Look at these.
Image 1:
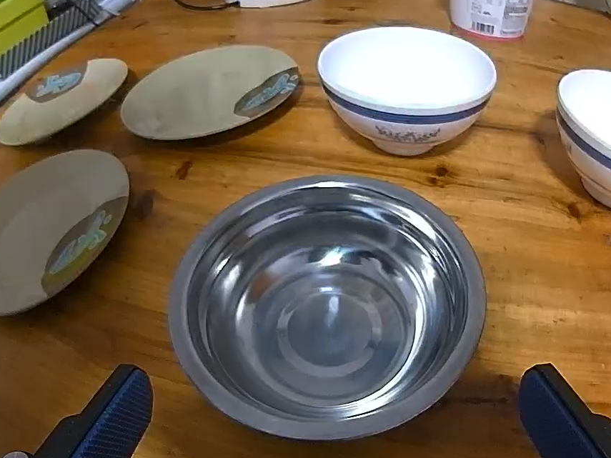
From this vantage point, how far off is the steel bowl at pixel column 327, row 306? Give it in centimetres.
Approximately 20.8 centimetres.
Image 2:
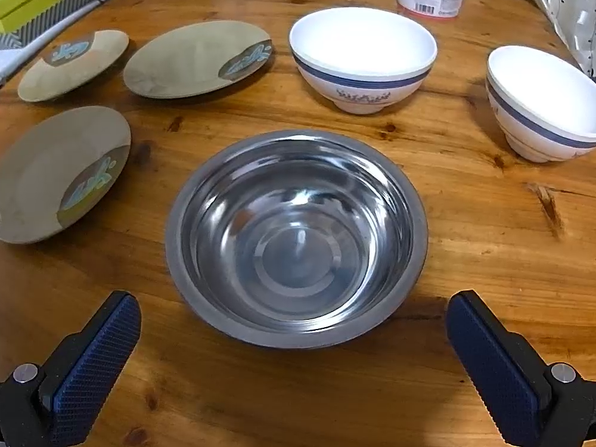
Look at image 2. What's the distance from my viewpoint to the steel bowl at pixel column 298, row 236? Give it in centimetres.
Approximately 21.1 centimetres.
